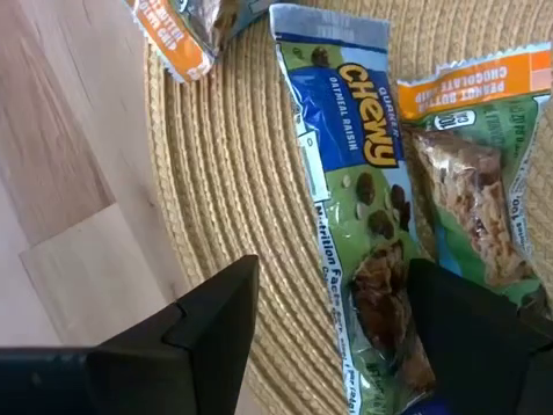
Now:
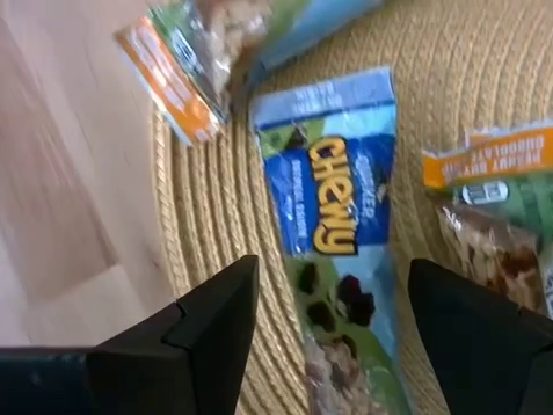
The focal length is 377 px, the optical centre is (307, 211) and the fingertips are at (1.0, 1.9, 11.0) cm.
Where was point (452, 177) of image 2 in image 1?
[425, 106]
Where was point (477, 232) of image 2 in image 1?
[447, 153]
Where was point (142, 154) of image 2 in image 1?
[139, 99]
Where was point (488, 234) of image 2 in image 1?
[457, 155]
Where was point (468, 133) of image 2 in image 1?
[439, 67]
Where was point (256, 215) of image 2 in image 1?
[245, 153]
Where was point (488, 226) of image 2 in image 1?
[457, 148]
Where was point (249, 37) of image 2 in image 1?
out of view
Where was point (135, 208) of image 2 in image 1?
[130, 151]
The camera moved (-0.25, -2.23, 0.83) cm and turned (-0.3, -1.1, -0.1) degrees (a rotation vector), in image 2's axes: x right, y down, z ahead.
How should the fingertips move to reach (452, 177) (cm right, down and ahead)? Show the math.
Same point in image 1: (425, 106)
Lens distortion: small
Corrected for the turn = (425, 106) rotated by (0.3, 1.1, 0.1) degrees = (433, 103)
Disparity in y = 103 - 177 = -74 px
Pixels from centre = 103 - 211 = -108 px
Depth = (focal length * move down - pixels from centre * move ahead) / disparity = (377 * (-2.23) - (-108) * 0.83) / (-74) = (-840.71 - (-89.64)) / (-74) = -751.07 / (-74) = 10.1 cm
Right of the camera = (x - centre x) * depth / focal length = (452 - 307) * 10.1 / 377 = 3.9 cm
Down from the camera = (y - centre y) * depth / focal length = (177 - 211) * 10.1 / 377 = -0.9 cm
From the fingertips = (right, down, depth) - fingertips = (3.9, -0.9, 10.1) - (1.0, 1.9, 11.0) = (2.9, -2.8, -0.9) cm
Between the fingers? no
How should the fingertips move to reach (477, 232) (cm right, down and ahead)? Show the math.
Same point in image 1: (447, 153)
Lens distortion: small
Corrected for the turn = (447, 153) rotated by (0.3, 1.1, 0.1) degrees = (456, 151)
Disparity in y = 151 - 232 = -81 px
Pixels from centre = 151 - 211 = -60 px
Depth = (focal length * move down - pixels from centre * move ahead) / disparity = (377 * (-2.23) - (-60) * 0.83) / (-81) = (-840.71 - (-49.8)) / (-81) = -790.91 / (-81) = 9.8 cm
Right of the camera = (x - centre x) * depth / focal length = (477 - 307) * 9.8 / 377 = 4.4 cm
Down from the camera = (y - centre y) * depth / focal length = (232 - 211) * 9.8 / 377 = 0.5 cm
From the fingertips = (right, down, depth) - fingertips = (4.4, 0.5, 9.8) - (1.0, 1.9, 11.0) = (3.4, -1.4, -1.2) cm
Between the fingers? maybe
